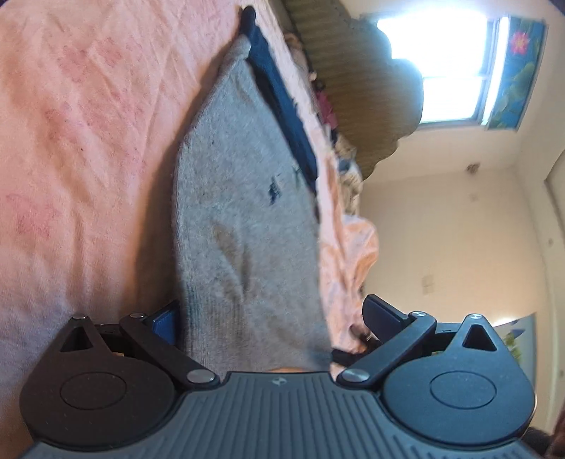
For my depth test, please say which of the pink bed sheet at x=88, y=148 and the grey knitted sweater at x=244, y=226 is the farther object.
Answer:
grey knitted sweater
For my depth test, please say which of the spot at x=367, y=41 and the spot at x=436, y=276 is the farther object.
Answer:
spot at x=436, y=276
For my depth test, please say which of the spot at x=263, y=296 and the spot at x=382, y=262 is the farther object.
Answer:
spot at x=382, y=262
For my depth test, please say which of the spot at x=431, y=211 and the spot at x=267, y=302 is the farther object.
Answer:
spot at x=431, y=211
